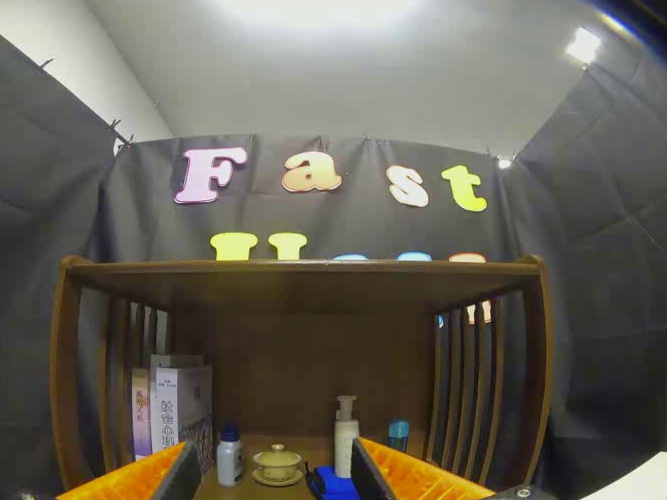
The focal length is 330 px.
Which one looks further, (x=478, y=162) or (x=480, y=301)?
(x=478, y=162)

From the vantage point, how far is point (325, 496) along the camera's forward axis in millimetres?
360

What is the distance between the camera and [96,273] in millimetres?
294

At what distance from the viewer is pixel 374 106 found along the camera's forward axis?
2.363 meters

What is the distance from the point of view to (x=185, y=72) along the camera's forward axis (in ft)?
6.549

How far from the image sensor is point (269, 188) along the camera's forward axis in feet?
4.722

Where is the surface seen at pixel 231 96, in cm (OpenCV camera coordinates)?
(-74.0, -148.1, 232.2)

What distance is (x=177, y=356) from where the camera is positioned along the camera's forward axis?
0.432 meters

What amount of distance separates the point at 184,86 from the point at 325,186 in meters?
1.761

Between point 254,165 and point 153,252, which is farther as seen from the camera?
point 254,165

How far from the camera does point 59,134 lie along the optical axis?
90.8 centimetres

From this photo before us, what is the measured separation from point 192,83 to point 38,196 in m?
1.867

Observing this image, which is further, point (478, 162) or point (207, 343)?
point (478, 162)

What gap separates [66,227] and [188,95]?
1.916 meters

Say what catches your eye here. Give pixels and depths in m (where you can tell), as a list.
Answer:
- small blue container [398,433]: 0.487 m
- saucer [289,481]: 0.415 m
- wooden cabinet [295,331]: 0.635 m
- small white bottle [230,456]: 0.408 m
- shelf [305,276]
- pump bottle [346,436]

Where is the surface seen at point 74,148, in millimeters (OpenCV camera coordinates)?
(-1048, -572, 1017)

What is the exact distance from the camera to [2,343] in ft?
1.736

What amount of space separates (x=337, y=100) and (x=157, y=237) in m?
1.893
